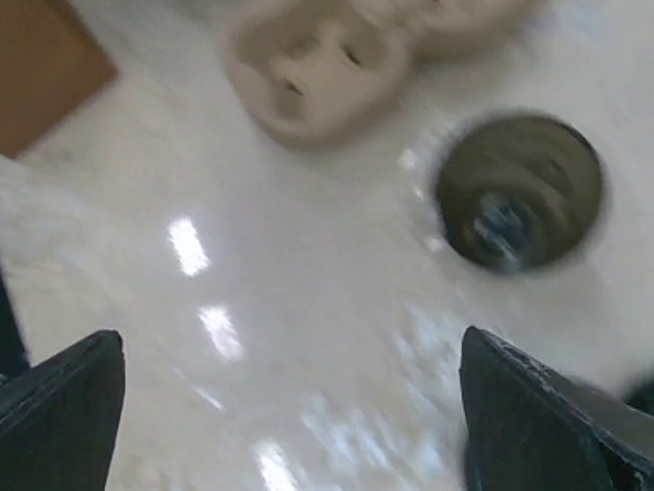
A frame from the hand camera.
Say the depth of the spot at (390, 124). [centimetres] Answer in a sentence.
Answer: It's roughly 47.6 centimetres from the lens.
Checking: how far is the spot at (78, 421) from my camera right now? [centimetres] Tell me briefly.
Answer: Depth: 11.4 centimetres.
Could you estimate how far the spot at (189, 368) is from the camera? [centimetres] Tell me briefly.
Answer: 46.5 centimetres, roughly.
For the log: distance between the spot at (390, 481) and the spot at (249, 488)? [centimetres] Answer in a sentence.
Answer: The distance is about 9.3 centimetres.
